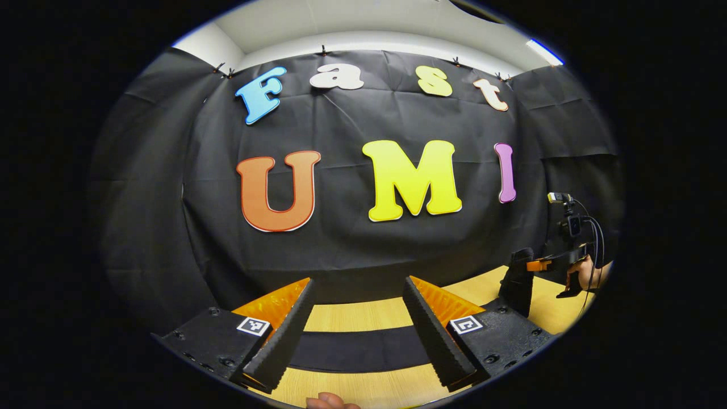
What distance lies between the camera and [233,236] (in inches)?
19.61

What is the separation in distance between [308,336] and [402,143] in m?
0.736

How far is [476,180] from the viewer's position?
60.8 centimetres

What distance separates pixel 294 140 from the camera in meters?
0.528

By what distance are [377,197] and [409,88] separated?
0.548 meters

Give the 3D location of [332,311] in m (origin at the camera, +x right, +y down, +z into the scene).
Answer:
(-0.099, 0.392, 0.515)

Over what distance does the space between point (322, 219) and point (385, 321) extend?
0.409 m

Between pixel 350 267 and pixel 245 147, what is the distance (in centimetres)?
58.7

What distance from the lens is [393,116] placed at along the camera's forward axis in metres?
0.572

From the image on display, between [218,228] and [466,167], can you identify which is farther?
[466,167]

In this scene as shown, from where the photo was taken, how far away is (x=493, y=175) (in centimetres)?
61.5

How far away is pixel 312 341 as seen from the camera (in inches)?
13.27

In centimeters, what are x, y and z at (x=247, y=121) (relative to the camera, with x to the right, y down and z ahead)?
(-42.4, -36.4, 50.2)

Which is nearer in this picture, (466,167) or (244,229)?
(244,229)

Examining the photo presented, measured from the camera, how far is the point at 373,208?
55.4 centimetres

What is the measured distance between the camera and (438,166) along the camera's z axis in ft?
1.913

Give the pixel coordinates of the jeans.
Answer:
(358,349)
